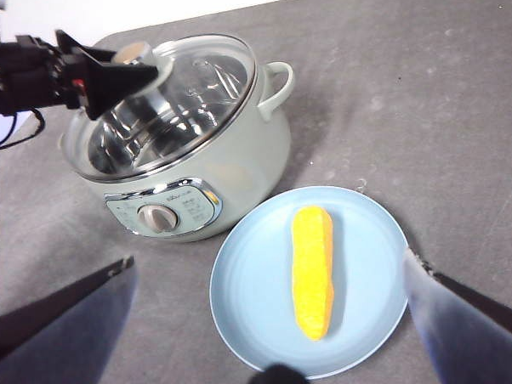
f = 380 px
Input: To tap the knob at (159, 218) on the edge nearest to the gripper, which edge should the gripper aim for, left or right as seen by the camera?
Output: Right
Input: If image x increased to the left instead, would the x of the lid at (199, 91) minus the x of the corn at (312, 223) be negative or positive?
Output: Positive
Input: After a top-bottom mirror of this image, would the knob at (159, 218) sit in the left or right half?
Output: Left
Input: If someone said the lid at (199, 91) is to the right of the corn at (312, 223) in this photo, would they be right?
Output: No
